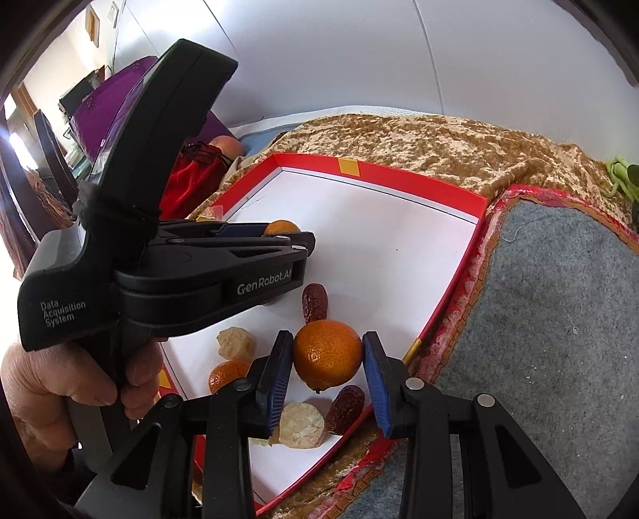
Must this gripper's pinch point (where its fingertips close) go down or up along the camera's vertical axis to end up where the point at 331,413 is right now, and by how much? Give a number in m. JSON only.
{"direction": "down", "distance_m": 0.038}

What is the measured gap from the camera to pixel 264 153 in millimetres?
303

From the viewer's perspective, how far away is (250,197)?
0.29m

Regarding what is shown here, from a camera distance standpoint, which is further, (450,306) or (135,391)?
(450,306)

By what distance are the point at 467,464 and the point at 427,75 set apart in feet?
1.25

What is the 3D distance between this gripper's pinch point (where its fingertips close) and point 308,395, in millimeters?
40

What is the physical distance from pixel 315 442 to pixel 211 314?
9.4 centimetres

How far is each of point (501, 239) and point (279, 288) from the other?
0.504 ft

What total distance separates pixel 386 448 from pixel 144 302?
0.12m

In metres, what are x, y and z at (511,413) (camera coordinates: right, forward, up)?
(0.103, 0.091, -0.077)

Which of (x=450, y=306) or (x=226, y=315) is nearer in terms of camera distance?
(x=226, y=315)

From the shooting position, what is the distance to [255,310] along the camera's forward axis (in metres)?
0.19

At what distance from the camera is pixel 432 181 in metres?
0.17

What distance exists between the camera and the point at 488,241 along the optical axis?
14.7 centimetres

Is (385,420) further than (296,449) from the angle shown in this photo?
No

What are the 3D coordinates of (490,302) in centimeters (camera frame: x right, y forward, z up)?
(10.4, 13.1, -1.8)

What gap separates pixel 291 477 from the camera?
4.36 inches

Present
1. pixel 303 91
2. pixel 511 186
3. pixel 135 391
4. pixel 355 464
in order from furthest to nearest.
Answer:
pixel 303 91 → pixel 511 186 → pixel 355 464 → pixel 135 391

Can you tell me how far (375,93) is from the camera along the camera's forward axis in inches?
11.88

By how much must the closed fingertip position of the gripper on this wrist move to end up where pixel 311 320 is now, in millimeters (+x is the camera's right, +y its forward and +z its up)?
(-11, 26, 7)

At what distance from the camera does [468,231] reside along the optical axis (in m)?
0.16

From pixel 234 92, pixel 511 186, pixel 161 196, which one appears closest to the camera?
pixel 161 196

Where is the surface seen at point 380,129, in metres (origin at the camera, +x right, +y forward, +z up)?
(0.072, 0.278, 0.191)

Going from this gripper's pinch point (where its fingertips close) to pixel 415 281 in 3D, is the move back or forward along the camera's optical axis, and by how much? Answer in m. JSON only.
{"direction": "forward", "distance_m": 0.027}

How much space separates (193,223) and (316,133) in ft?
0.84

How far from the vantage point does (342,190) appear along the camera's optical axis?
234mm
